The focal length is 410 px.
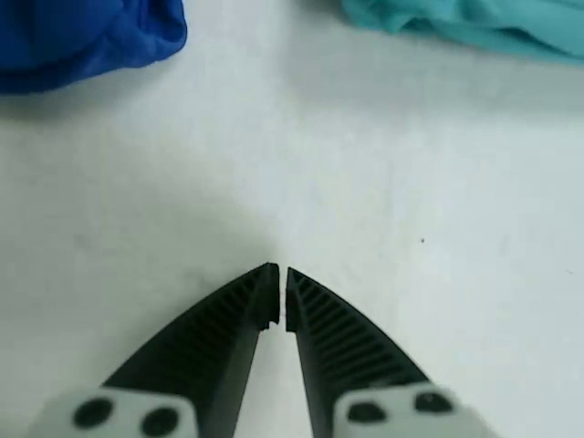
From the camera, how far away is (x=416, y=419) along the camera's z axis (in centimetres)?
7.1

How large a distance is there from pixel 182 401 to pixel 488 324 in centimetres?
11.2

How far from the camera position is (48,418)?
69 mm

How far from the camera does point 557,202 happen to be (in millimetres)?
148

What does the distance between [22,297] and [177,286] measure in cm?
4.4

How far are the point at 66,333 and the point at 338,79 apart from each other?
115mm

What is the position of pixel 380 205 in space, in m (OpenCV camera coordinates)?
(0.026, -0.005, 0.137)

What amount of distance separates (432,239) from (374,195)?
0.084 feet

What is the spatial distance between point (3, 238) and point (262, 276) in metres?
0.077

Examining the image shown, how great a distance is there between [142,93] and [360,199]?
7.5 cm

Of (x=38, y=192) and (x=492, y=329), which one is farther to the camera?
(x=492, y=329)

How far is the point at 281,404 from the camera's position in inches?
5.32

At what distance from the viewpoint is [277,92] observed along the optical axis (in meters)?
0.131

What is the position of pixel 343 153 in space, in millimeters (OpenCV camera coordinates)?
(14, -22, 135)

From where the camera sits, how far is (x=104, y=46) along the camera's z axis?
109mm

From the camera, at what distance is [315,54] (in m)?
0.132

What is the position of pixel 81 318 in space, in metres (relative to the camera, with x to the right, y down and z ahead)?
(-0.066, 0.030, 0.125)

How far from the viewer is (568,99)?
147 millimetres

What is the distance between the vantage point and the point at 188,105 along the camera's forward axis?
0.127 m
